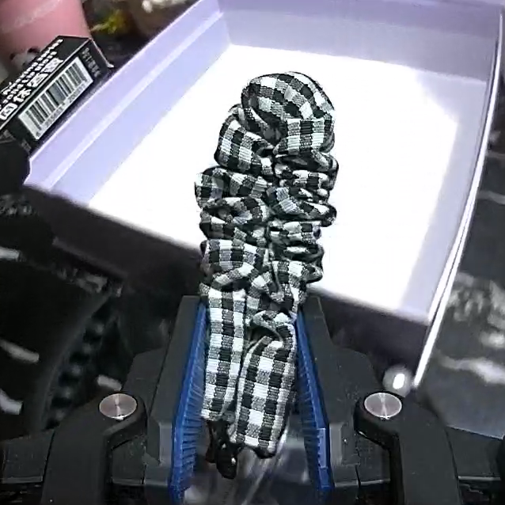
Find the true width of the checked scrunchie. Maybe 2.8 centimetres.
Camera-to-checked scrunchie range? It's about 11.9 centimetres away.
